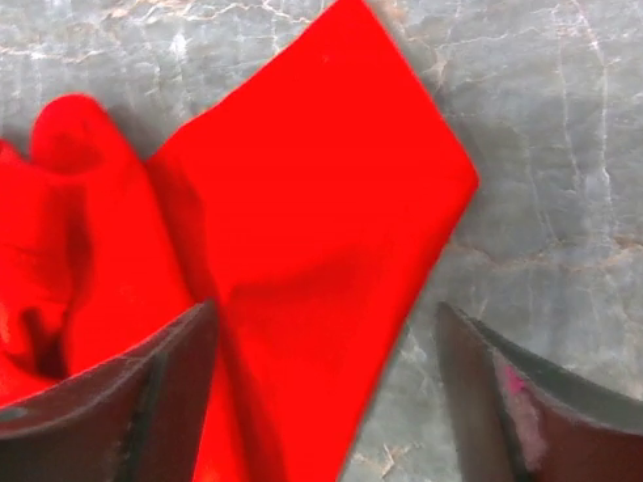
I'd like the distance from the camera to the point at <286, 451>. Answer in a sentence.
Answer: The range from the camera to the point at <286, 451> is 16.0 cm.
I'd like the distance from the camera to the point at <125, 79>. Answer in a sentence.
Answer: The range from the camera to the point at <125, 79> is 17.1 cm.
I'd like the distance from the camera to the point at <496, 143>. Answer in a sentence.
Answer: The range from the camera to the point at <496, 143> is 14.4 cm.
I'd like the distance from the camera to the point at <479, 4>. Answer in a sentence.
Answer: The range from the camera to the point at <479, 4> is 14.2 cm.
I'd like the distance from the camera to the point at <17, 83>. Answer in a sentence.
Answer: The range from the camera to the point at <17, 83> is 18.2 cm.
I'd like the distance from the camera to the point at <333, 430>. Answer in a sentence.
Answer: The range from the camera to the point at <333, 430> is 16.0 cm.
